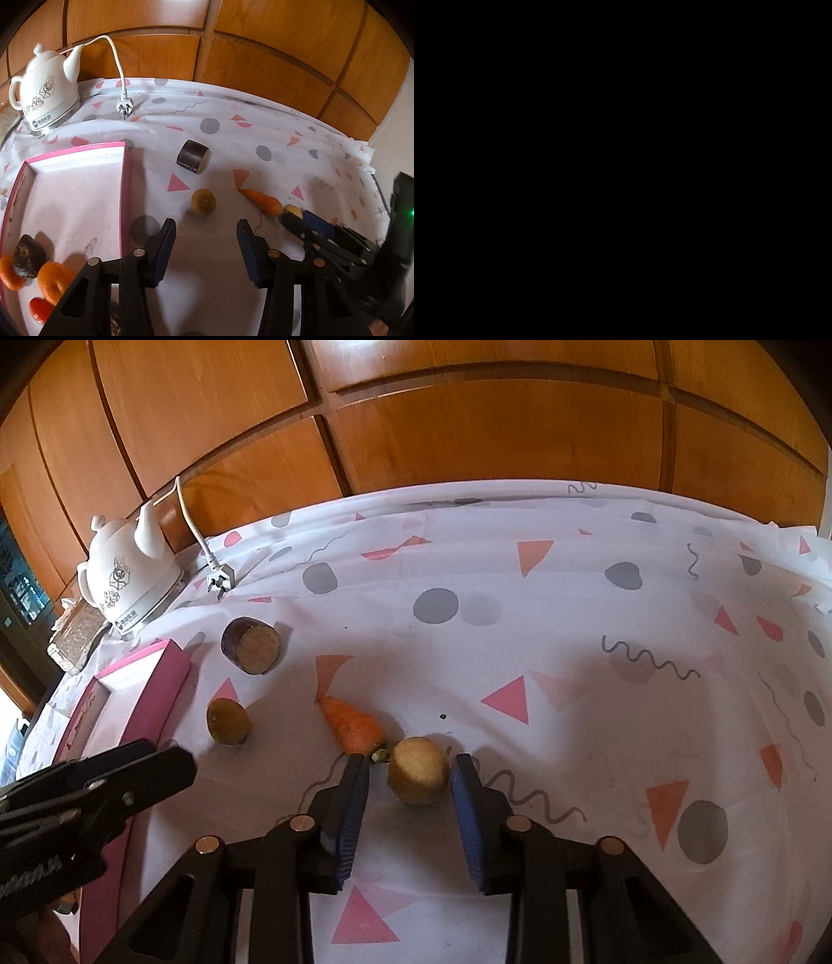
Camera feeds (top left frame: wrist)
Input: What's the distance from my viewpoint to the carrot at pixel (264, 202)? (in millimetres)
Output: 179 millimetres or so.
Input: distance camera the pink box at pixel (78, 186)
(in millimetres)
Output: That's 144 millimetres.
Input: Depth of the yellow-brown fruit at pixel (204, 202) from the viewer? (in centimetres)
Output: About 15.1 centimetres.
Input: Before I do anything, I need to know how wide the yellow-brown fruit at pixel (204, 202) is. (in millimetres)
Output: Something like 26 millimetres.
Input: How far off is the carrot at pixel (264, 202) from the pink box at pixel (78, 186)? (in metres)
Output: Roughly 0.225 metres in a straight line.
